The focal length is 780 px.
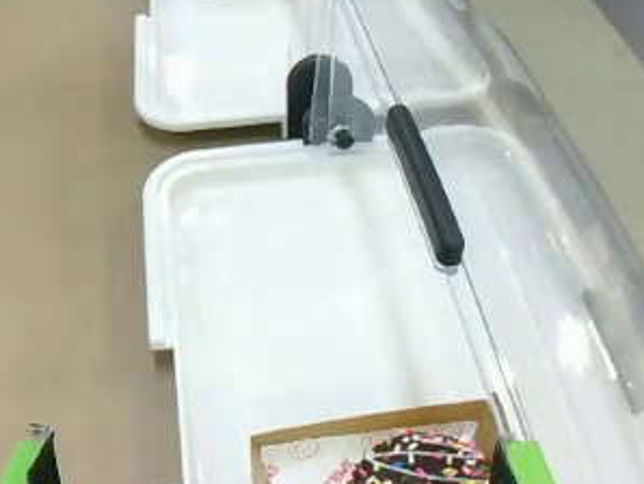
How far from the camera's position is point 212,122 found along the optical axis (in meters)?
0.626

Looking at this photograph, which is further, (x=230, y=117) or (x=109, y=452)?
(x=230, y=117)

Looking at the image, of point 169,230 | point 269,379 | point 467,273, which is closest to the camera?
point 467,273

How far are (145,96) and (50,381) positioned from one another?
0.273m

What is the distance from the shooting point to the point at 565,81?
221.9 centimetres

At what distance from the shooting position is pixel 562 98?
7.116 ft

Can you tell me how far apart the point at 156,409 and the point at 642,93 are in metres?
2.114

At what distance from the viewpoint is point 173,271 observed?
1.743 ft

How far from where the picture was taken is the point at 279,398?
18.81 inches

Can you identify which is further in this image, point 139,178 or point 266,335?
point 139,178

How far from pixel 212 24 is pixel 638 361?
57.7 cm

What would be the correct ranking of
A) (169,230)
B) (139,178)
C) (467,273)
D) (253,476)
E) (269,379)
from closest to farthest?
(467,273) < (253,476) < (269,379) < (169,230) < (139,178)

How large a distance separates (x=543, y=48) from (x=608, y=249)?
2147 millimetres

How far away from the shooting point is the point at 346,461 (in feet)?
1.458

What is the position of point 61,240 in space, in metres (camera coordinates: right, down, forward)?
(-0.196, -0.001, 0.569)

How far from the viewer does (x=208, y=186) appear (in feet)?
1.950

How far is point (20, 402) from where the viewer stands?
47.2 cm

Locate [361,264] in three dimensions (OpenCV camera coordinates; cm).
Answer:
(2.9, 1.6, 55.6)

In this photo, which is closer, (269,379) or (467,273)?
(467,273)

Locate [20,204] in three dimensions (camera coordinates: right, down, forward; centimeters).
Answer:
(-24.0, -3.0, 59.4)

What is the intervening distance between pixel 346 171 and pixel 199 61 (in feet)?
0.662

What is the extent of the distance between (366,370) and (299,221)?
0.137 metres

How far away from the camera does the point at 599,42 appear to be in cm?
237.8
